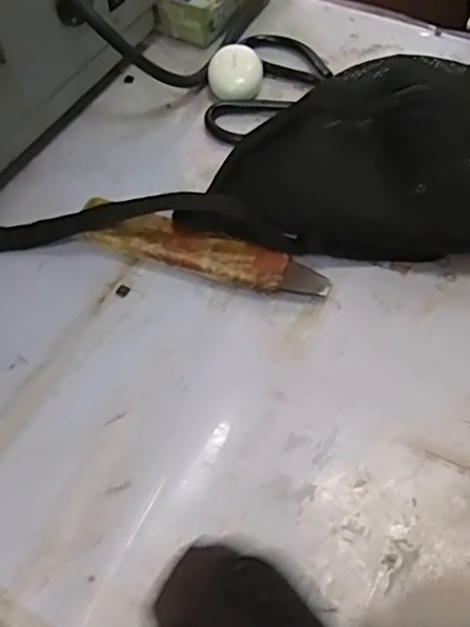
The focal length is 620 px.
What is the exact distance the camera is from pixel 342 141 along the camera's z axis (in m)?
0.410

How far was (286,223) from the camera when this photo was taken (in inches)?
17.33

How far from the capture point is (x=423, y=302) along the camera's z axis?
1.357 feet

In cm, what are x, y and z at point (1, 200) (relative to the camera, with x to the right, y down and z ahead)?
(-18.2, -8.8, 47.7)

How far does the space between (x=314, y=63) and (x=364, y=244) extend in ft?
0.726

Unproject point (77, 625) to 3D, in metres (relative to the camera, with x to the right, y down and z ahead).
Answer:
(-0.078, 0.155, 0.317)

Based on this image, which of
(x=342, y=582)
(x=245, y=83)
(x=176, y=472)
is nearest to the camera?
(x=342, y=582)

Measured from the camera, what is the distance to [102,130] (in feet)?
1.669

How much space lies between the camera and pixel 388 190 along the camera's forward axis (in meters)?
0.410

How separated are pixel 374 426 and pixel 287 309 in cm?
9.6

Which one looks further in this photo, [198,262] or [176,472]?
[198,262]

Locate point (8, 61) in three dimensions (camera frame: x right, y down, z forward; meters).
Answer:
(-0.158, -0.176, 0.423)

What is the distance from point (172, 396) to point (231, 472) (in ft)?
0.197

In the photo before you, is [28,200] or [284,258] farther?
[28,200]

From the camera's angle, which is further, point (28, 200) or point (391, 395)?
point (28, 200)

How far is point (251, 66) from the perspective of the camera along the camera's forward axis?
0.533m

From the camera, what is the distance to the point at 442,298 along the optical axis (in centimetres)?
41.4

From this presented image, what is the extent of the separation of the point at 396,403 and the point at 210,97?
1.038ft

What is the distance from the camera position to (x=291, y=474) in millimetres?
354

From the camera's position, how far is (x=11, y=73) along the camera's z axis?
42.5cm

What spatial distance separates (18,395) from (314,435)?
0.185m

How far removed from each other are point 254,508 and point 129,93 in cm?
37.8

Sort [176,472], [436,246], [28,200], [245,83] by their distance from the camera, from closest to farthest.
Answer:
[176,472] → [436,246] → [28,200] → [245,83]
